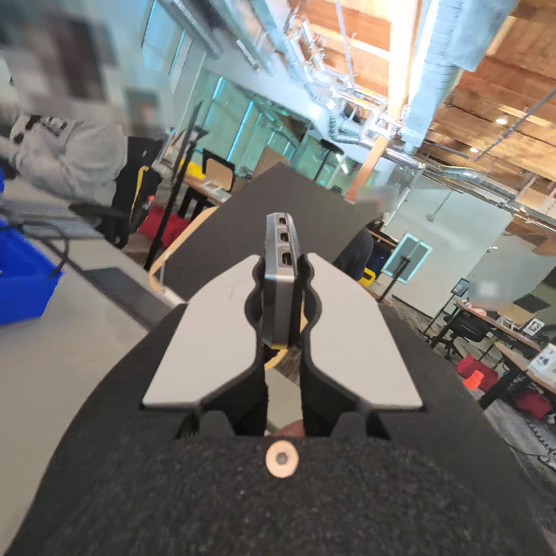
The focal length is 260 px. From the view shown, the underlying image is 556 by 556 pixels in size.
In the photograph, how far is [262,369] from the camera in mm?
80

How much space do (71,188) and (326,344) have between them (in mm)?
1396

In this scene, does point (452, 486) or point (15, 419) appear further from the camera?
point (15, 419)

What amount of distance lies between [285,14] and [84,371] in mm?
4851

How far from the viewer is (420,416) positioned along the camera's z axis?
5.9 centimetres

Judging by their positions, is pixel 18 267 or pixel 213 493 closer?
pixel 213 493

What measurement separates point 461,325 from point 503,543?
488.9cm

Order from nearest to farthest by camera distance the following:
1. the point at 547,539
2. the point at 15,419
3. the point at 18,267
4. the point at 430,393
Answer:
the point at 430,393 → the point at 15,419 → the point at 18,267 → the point at 547,539

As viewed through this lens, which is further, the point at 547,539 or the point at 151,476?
the point at 547,539

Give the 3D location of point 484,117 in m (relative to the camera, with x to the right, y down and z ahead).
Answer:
(3.256, -2.522, 3.993)

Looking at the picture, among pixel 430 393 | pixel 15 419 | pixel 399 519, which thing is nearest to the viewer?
pixel 399 519

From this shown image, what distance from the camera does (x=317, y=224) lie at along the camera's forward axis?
1.956 feet

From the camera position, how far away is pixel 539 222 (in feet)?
15.258

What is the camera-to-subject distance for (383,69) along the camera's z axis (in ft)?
13.757

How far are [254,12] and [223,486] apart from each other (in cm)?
573.5

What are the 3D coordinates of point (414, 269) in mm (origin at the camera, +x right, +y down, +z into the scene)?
(964, -63, 1796)

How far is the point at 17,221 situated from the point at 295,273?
37.97 inches

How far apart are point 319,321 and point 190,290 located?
0.483m

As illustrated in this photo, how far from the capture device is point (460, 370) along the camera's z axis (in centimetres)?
365.0

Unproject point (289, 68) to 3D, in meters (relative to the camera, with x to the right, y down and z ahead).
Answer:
(0.231, -3.679, 4.582)

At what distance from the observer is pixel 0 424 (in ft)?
1.128

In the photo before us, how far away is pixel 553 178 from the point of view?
3838 mm

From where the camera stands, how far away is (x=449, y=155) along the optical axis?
480.2cm
